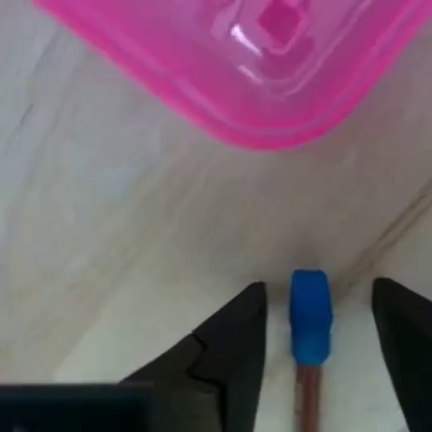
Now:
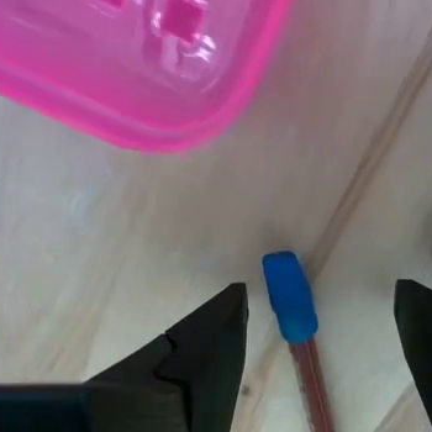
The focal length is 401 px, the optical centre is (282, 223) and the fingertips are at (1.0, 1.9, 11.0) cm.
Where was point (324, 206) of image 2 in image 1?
[362, 233]
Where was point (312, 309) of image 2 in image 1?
[329, 334]
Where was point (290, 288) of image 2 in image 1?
[313, 307]
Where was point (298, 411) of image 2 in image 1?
out of view
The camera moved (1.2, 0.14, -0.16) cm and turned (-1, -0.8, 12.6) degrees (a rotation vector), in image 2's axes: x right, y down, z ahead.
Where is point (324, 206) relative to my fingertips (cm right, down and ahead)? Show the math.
Match in image 1: (362, 233)
Lens distortion: small
Corrected for the turn = (362, 233) rotated by (1, 0.8, -12.6) degrees = (367, 208)
Disparity in x = 367 - 324 = 43 px
Pixels from centre = 367 - 282 = 85 px
Depth = (focal length * move right - pixels from centre * move ahead) / disparity = (401 * 1.2 - 85 * (-0.16)) / 43 = (481.2 - (-13.6)) / 43 = 494.8 / 43 = 11.5 cm
Right of the camera = (x - centre x) * depth / focal length = (324 - 282) * 11.5 / 401 = 1.2 cm
Down from the camera = (y - centre y) * depth / focal length = (206 - 223) * 11.5 / 401 = -0.5 cm
Offset = (right, down, depth) - fingertips = (1.2, -0.5, 11.5) - (1.0, 1.9, 11.0) = (0.2, -2.4, 0.5) cm
Between the fingers? no
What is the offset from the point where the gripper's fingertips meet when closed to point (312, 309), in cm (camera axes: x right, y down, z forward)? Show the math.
Match in image 1: (329, 334)
Lens distortion: small
Corrected for the turn = (329, 334) rotated by (1, 0.8, -12.6) degrees = (357, 313)
Disparity in x = 357 - 312 = 45 px
Pixels from centre = 357 - 282 = 75 px
Depth = (focal length * move right - pixels from centre * move ahead) / disparity = (401 * 1.2 - 75 * (-0.16)) / 45 = (481.2 - (-12)) / 45 = 493.2 / 45 = 11.0 cm
Right of the camera = (x - centre x) * depth / focal length = (312 - 282) * 11.0 / 401 = 0.8 cm
Down from the camera = (y - centre y) * depth / focal length = (309 - 223) * 11.0 / 401 = 2.4 cm
Offset = (right, down, depth) - fingertips = (0.8, 2.4, 11.0) - (1.0, 1.9, 11.0) = (-0.2, 0.5, 0.0) cm
Between the fingers? yes
